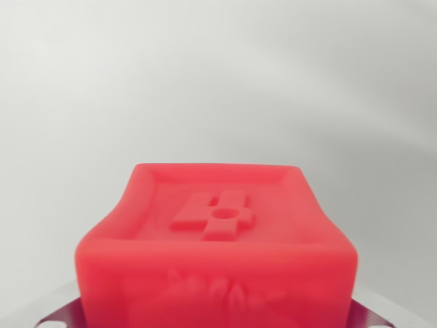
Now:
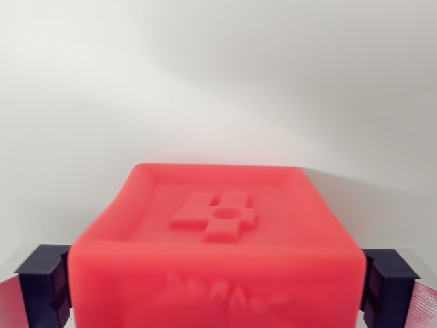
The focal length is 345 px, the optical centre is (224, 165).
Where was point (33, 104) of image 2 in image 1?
[157, 82]
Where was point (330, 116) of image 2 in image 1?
[283, 88]
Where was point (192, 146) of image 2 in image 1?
[224, 101]
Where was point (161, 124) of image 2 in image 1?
[211, 91]
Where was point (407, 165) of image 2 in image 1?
[317, 110]
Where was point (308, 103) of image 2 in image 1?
[274, 83]
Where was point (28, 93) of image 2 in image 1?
[155, 78]
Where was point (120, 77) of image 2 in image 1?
[195, 71]
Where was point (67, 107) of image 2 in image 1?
[171, 84]
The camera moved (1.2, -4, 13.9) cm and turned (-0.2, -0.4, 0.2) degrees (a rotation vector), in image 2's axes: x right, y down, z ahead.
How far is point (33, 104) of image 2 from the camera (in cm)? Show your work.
In image 1: (157, 82)
Lens distortion: small
With the camera's turn undone = (157, 82) rotated by (0.2, 0.4, -0.2) degrees = (159, 81)
Shift in x = 159 - 33 = 126 px
Pixels from centre = 159 - 224 = -65 px
Depth = (focal length × move right - pixels from centre × move ahead) / shift = (345 × 1.2 - (-65) × 13.9) / 126 = (414 - (-903.5)) / 126 = 1317.5 / 126 = 10.5 cm
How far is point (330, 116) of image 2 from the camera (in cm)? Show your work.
In image 1: (283, 88)
Lens distortion: small
With the camera's turn undone = (283, 88) rotated by (0.2, 0.4, -0.2) degrees = (285, 86)
Shift in x = 285 - 330 = -45 px
Pixels from centre = 285 - 224 = 61 px
Depth = (focal length × move right - pixels from centre × move ahead) / shift = (345 × 1.2 - 61 × 13.9) / (-45) = (414 - 847.9) / (-45) = -433.9 / (-45) = 9.6 cm
